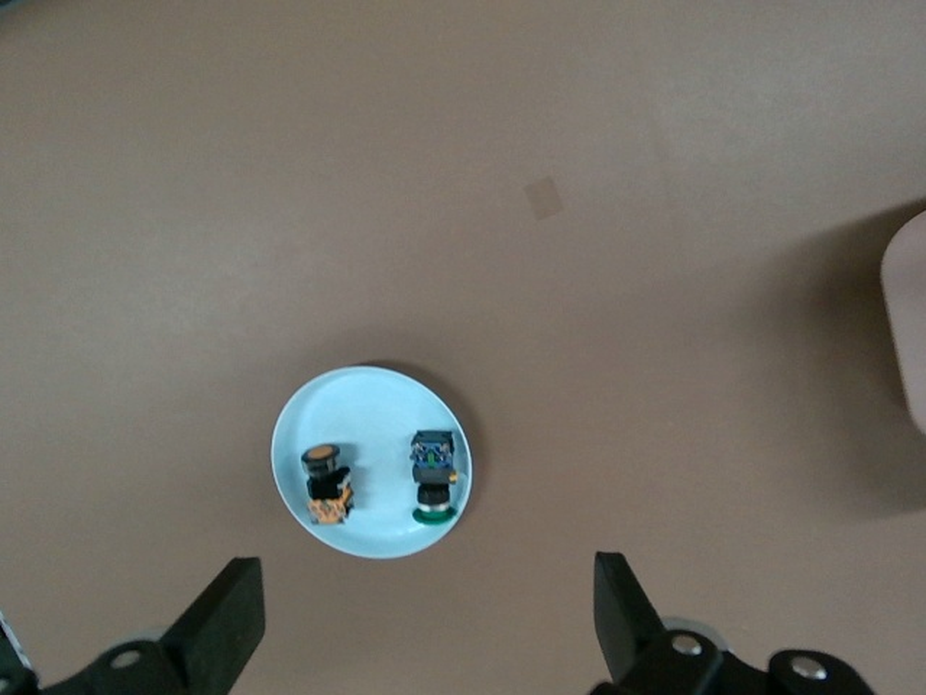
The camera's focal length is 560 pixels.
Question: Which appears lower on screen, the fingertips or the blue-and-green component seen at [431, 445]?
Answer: In the frame, the fingertips appear lower than the blue-and-green component seen at [431, 445].

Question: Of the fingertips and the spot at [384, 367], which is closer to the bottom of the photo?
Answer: The fingertips are closer to the bottom edge than the spot at [384, 367].

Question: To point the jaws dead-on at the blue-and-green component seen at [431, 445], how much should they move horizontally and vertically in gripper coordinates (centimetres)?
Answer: The gripper should go 2.1cm left and 4.5cm down.

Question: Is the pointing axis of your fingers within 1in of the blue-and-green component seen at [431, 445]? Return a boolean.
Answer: false

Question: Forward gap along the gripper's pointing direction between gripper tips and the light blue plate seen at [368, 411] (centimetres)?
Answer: About 34.5cm.

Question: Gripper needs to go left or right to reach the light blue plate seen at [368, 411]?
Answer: Pretty sure it's left.

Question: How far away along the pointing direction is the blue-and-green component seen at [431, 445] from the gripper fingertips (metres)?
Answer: 0.318m along the approach axis.

